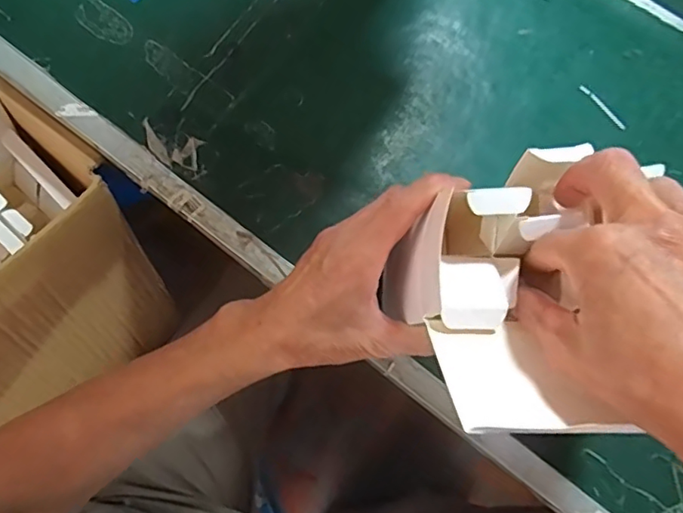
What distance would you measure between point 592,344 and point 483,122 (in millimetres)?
276

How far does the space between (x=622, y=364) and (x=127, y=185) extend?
3.099 feet

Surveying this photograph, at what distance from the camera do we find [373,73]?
0.485 meters

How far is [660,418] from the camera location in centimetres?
23.6

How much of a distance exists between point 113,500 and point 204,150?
1.015ft

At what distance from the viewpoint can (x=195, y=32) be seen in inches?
18.79

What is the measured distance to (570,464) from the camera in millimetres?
427

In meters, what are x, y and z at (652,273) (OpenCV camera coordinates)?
(0.126, 0.007, 0.250)

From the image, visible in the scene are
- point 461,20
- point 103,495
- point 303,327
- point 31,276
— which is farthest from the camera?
point 461,20

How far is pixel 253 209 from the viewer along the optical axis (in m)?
0.442

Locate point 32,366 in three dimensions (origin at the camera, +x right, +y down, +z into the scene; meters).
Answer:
(-0.271, 0.096, 0.464)

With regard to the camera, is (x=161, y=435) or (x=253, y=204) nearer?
(x=161, y=435)

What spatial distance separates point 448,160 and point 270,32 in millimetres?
191

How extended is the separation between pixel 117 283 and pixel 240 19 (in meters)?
0.264

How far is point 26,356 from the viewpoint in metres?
0.455

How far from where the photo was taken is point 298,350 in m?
0.355

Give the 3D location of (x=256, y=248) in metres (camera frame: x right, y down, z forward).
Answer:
(-0.068, -0.006, 0.436)

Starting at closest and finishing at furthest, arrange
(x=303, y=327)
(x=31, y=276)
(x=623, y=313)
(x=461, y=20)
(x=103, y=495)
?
(x=623, y=313)
(x=303, y=327)
(x=31, y=276)
(x=103, y=495)
(x=461, y=20)

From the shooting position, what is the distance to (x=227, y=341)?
360mm

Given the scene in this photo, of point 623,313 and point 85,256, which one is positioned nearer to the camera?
point 623,313

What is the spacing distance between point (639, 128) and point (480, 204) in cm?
28.3

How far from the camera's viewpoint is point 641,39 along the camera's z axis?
0.531 meters

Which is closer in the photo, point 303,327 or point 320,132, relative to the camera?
point 303,327
